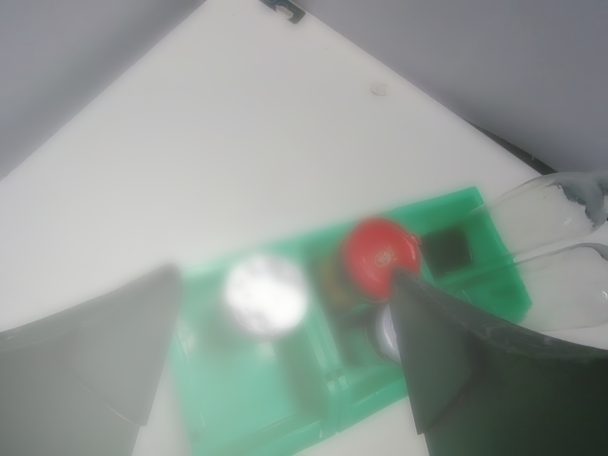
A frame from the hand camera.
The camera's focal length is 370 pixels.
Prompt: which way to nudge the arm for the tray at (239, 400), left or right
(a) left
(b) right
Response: a

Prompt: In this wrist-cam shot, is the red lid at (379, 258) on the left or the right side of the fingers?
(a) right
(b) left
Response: a

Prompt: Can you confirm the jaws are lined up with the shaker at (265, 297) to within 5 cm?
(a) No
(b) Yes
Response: a

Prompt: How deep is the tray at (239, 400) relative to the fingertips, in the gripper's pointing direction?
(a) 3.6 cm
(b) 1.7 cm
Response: b

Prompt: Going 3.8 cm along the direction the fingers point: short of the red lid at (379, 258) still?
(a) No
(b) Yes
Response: b

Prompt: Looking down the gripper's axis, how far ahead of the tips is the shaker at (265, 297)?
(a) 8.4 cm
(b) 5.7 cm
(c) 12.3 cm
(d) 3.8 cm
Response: d

